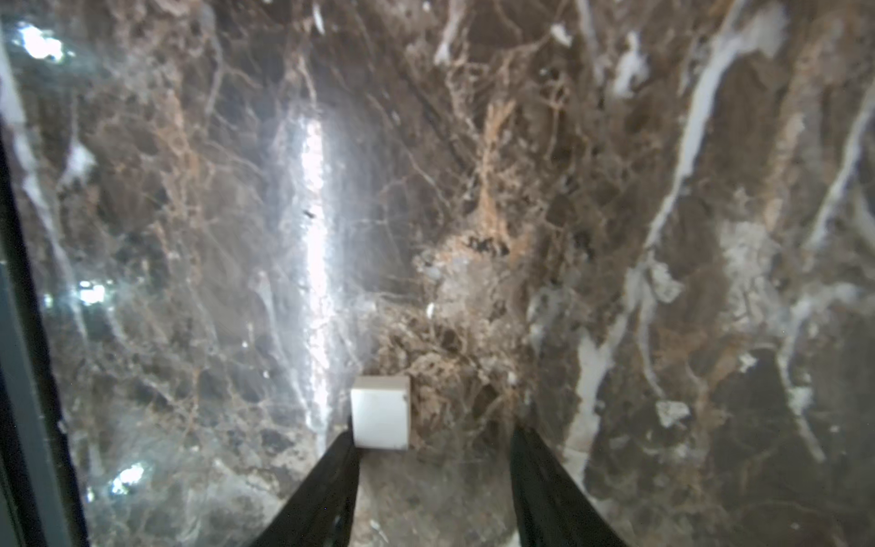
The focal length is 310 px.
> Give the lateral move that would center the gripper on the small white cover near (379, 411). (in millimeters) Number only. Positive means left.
+18
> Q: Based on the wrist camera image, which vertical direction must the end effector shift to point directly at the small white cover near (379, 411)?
up
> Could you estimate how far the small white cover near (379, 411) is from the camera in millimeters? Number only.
93
